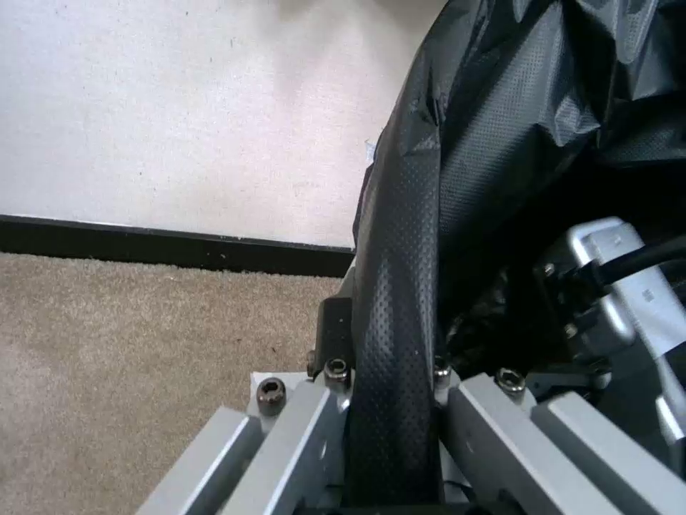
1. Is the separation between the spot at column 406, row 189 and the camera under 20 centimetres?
yep
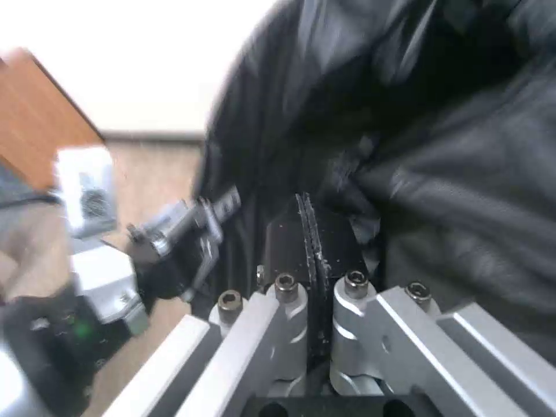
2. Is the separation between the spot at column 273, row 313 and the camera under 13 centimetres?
yep
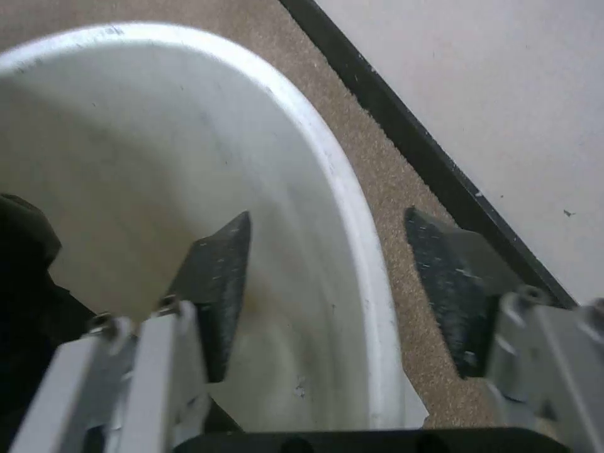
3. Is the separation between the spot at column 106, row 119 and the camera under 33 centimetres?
yep
